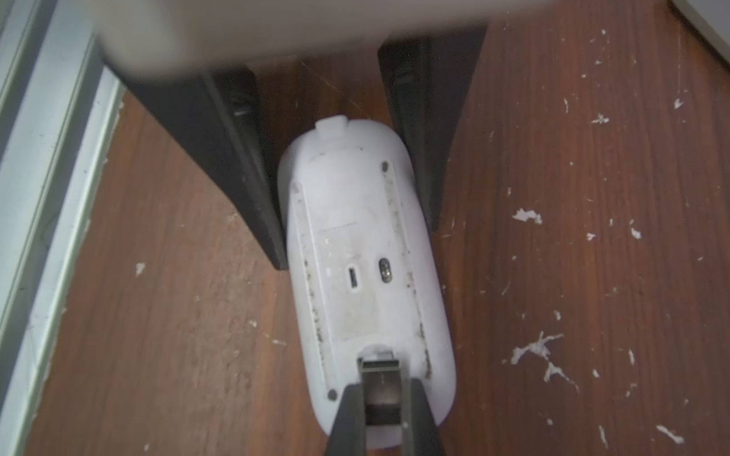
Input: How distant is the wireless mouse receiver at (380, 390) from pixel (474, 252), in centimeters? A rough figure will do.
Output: approx. 8 centimeters
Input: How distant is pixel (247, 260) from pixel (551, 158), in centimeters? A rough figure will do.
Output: approx. 15 centimeters
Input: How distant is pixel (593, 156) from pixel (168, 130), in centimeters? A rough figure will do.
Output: approx. 18 centimeters
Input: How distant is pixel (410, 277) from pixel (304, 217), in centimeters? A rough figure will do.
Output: approx. 4 centimeters
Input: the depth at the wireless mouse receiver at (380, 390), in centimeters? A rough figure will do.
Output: approx. 9 centimeters
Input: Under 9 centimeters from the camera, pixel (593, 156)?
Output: no
